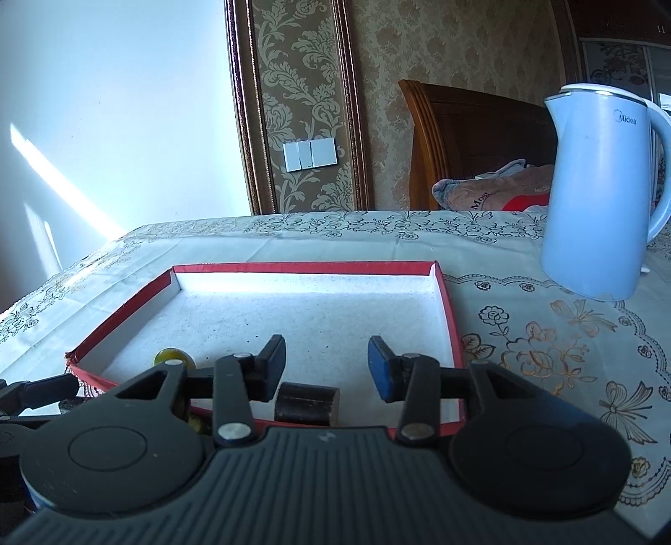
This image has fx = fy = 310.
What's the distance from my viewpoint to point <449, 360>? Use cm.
21 centimetres

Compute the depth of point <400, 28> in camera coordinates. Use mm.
971 millimetres

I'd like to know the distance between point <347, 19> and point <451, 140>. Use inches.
24 inches

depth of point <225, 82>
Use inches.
31 inches

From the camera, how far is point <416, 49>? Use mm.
1035 millimetres

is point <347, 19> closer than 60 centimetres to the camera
no

